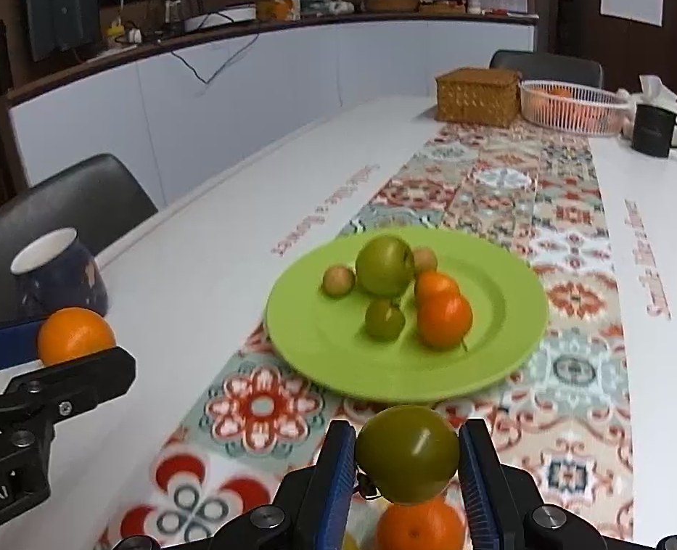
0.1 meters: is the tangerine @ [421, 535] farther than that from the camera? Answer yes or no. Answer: Yes
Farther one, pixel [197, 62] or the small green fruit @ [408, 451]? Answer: Pixel [197, 62]
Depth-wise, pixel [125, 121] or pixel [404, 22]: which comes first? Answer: Pixel [125, 121]
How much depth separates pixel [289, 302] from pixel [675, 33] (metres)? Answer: 1.17 meters
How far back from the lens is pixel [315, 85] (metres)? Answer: 1.81 meters
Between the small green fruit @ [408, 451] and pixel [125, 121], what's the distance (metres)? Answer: 1.19 meters
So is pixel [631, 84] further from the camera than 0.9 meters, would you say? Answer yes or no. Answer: Yes
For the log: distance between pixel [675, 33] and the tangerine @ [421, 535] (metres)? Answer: 2.51 meters
